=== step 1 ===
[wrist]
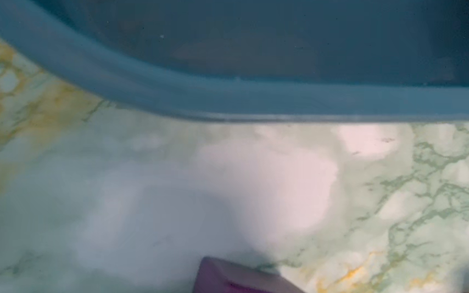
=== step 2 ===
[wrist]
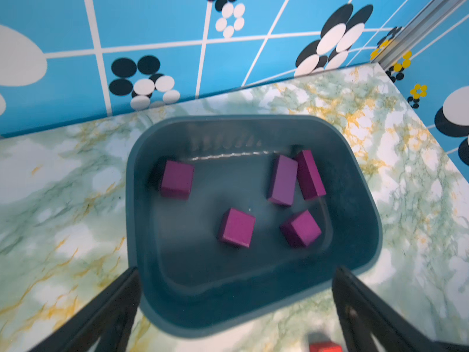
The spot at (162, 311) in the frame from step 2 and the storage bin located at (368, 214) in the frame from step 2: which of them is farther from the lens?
Between the spot at (162, 311) in the frame from step 2 and the storage bin located at (368, 214) in the frame from step 2, the more distant from the lens is the storage bin located at (368, 214) in the frame from step 2.

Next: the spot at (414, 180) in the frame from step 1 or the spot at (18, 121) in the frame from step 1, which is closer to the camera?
Measured from the camera, the closer of the spot at (414, 180) in the frame from step 1 and the spot at (18, 121) in the frame from step 1 is the spot at (18, 121) in the frame from step 1.

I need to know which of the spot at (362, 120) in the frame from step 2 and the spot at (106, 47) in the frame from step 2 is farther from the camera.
Seen from the camera, of the spot at (362, 120) in the frame from step 2 and the spot at (106, 47) in the frame from step 2 the further one is the spot at (362, 120) in the frame from step 2.

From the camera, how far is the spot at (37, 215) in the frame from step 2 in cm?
In camera coordinates, the spot at (37, 215) in the frame from step 2 has a depth of 17.8 centimeters.

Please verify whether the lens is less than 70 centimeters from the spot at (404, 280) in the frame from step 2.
yes

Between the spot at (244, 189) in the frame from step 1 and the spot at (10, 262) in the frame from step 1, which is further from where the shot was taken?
Comparing the spot at (10, 262) in the frame from step 1 with the spot at (244, 189) in the frame from step 1, the object at greater depth is the spot at (244, 189) in the frame from step 1.

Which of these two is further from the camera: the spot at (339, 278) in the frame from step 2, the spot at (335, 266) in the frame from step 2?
Of the spot at (339, 278) in the frame from step 2 and the spot at (335, 266) in the frame from step 2, the one with the larger depth is the spot at (335, 266) in the frame from step 2.

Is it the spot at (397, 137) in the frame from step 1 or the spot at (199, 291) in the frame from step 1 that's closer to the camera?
Weighing the spot at (397, 137) in the frame from step 1 against the spot at (199, 291) in the frame from step 1 for camera distance, the nearer is the spot at (199, 291) in the frame from step 1.

